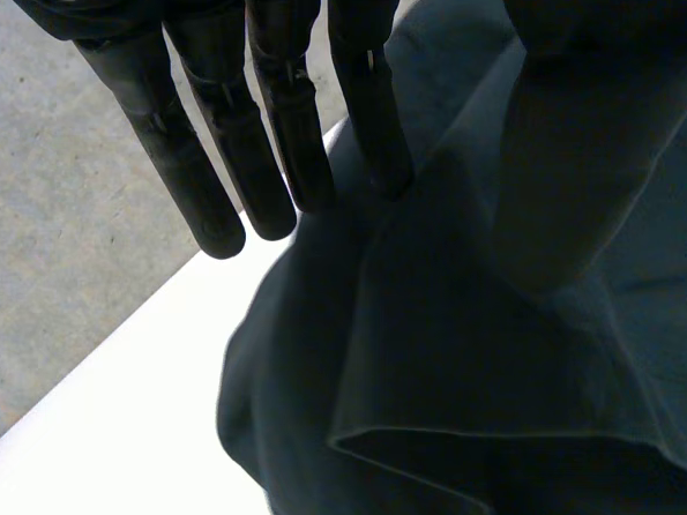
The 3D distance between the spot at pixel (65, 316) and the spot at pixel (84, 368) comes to 3.2 inches.
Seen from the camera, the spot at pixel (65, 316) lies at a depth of 25.9 inches.
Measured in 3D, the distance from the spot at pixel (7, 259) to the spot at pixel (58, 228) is 2.9 inches.
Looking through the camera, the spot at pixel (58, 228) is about 24.9 inches away.
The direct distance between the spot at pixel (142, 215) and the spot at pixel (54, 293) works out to 6.4 inches.
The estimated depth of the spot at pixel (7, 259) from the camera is 24.1 inches.
